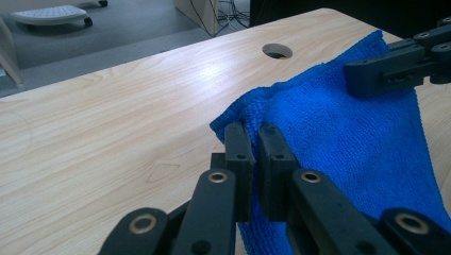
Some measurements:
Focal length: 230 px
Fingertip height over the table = 9.7cm
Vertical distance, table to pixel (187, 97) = 0.0cm
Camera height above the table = 18.5cm
